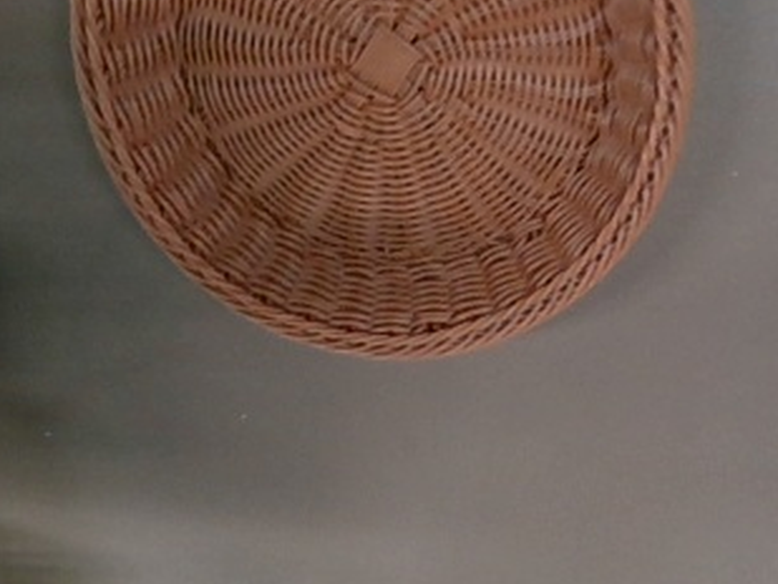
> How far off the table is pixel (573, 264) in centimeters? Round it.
6 centimetres
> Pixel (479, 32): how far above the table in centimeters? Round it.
2 centimetres
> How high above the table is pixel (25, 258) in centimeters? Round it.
0 centimetres
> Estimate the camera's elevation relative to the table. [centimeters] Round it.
52 centimetres
